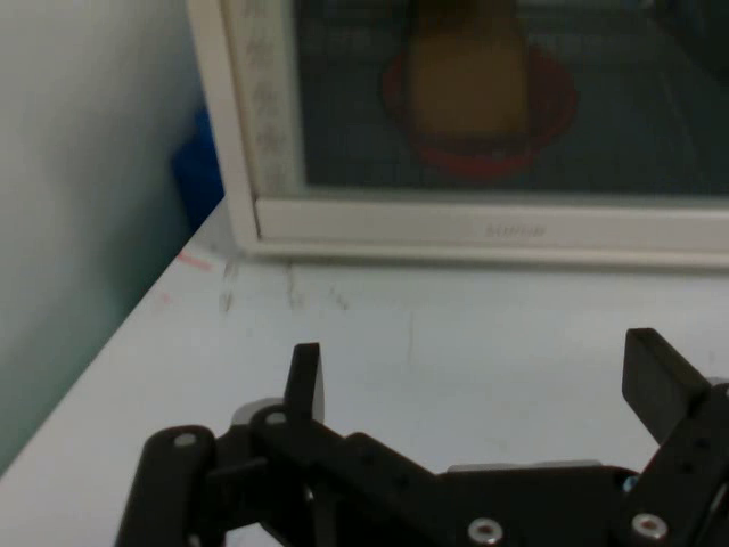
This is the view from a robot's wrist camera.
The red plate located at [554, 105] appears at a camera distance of 46 centimetres.
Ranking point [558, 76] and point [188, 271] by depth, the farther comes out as point [188, 271].
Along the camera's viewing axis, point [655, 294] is 51 centimetres out.
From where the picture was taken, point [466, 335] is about 48 centimetres away.
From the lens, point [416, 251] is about 53 centimetres away.
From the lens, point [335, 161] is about 49 centimetres away.
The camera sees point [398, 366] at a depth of 47 centimetres.
